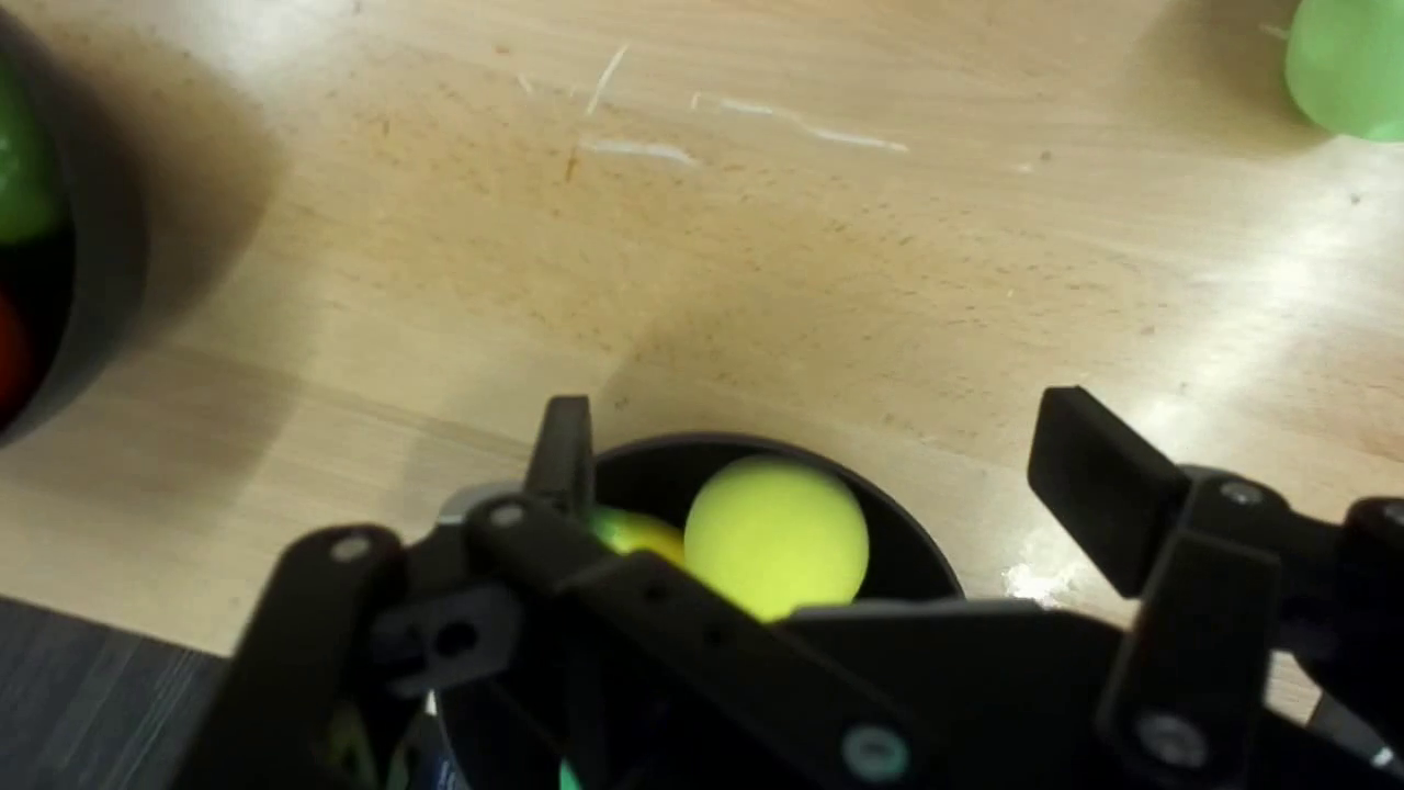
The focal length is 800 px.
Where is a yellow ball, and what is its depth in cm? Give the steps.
Position in the image: (779, 538)
Opposite edges: (690, 506), (865, 573)
Apparent size = √((865 - 690)² + (573 - 506)²) = 187 px
True size ≈ 6.3 cm
Distance from the camera = focal length × true size / apparent size = 800 × 6.3 / 187 = 27.0 cm
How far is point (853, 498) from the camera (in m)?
0.27
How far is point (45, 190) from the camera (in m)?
0.26
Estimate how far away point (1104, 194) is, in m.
0.28
